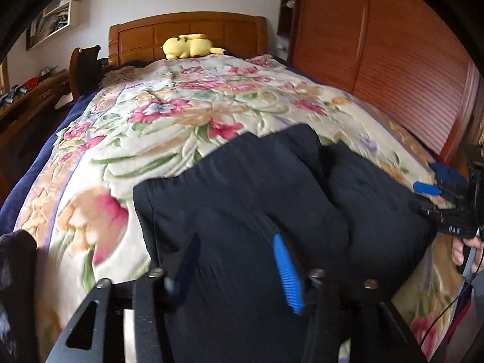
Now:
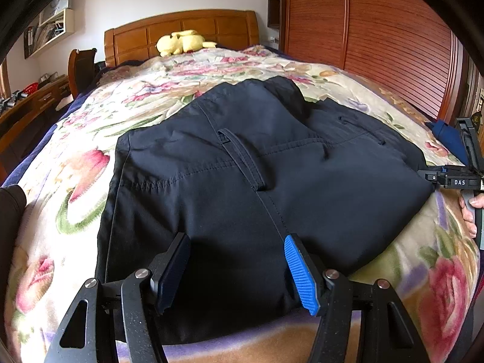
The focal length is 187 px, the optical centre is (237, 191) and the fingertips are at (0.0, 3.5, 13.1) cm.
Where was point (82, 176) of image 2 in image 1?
[101, 232]
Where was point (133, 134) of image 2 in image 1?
[153, 191]
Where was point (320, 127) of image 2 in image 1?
[338, 192]
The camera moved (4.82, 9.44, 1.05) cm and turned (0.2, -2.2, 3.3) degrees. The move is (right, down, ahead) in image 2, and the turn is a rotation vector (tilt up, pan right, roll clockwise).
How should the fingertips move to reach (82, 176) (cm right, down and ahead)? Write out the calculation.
Match in image 1: (101, 232)
Lens distortion: too large to triangulate
Estimated depth ≈ 20.9 cm
Right of the camera ≈ -23.4 cm
Down from the camera ≈ -2.3 cm
From the fingertips = (right, down, depth) − fingertips = (-23.4, -2.3, 20.9) − (0.0, 3.5, 13.1) = (-23.4, -5.8, 7.8) cm
Between the fingers? no
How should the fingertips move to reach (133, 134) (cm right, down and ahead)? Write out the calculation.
Match in image 1: (153, 191)
Lens distortion: too large to triangulate
Estimated depth ≈ 23.3 cm
Right of the camera ≈ -15.2 cm
Down from the camera ≈ -8.4 cm
From the fingertips = (right, down, depth) − fingertips = (-15.2, -8.4, 23.3) − (0.0, 3.5, 13.1) = (-15.2, -11.9, 10.2) cm
Between the fingers? no
